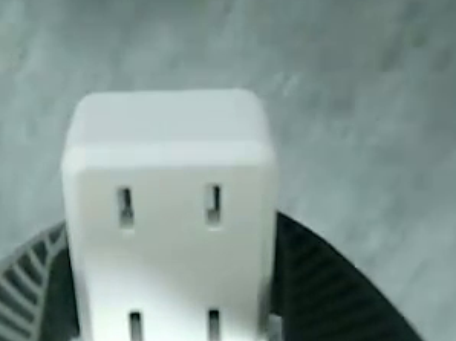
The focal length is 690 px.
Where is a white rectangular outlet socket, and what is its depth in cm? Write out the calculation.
Location: (169, 173)
Edge pixels: (71, 246), (273, 246)
Span in pixels = 273 - 71 = 202 px
True span ≈ 3.0 cm
Depth = focal length * true span / span in pixels = 690 * 3.0 / 202 = 10.2 cm
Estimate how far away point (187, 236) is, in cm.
10.2
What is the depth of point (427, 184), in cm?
20.5
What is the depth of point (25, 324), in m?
0.10
